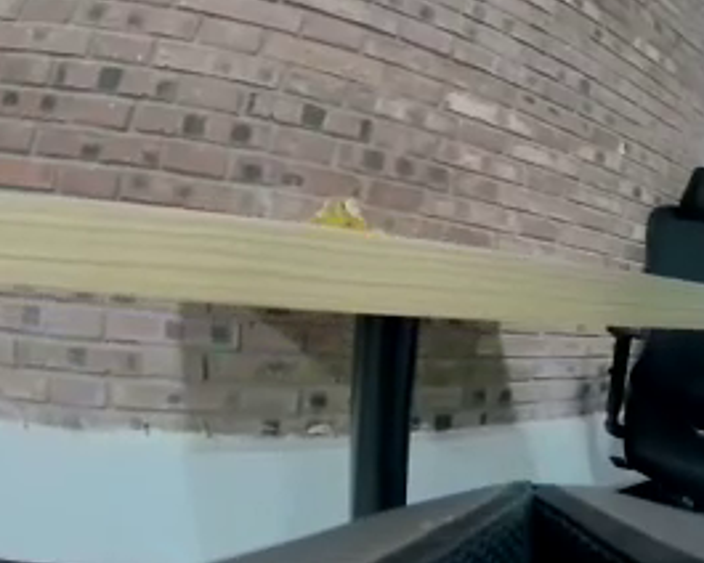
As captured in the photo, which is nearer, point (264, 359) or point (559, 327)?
point (264, 359)

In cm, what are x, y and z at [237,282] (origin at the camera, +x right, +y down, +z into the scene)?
(-4.5, 0.0, 16.8)

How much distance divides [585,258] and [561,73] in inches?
19.81

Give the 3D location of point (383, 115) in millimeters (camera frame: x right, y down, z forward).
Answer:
(49, -334, 803)

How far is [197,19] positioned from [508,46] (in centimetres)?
66.0

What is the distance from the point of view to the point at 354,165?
2.637ft

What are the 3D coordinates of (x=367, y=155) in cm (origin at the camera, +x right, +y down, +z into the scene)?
(2.3, -24.9, 80.6)

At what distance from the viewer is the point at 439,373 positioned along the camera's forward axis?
878 mm

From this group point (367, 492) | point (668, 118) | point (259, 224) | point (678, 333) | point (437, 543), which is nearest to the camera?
point (437, 543)

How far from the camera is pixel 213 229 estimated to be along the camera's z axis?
0.165m

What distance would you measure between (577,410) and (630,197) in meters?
0.658

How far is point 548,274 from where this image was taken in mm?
187

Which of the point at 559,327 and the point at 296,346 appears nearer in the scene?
the point at 296,346

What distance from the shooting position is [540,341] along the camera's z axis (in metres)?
0.925

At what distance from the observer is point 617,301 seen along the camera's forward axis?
19.6 centimetres

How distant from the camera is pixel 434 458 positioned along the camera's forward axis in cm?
88.7

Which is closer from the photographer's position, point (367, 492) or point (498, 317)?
point (498, 317)

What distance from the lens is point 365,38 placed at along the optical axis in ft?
2.550

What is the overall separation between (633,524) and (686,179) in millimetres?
1425

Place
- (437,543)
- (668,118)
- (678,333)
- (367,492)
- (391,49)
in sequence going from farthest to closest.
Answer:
(668,118) > (678,333) > (391,49) > (367,492) > (437,543)

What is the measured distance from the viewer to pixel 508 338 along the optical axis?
904 mm

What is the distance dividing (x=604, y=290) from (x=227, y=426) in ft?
2.537

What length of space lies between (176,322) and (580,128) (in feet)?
3.322
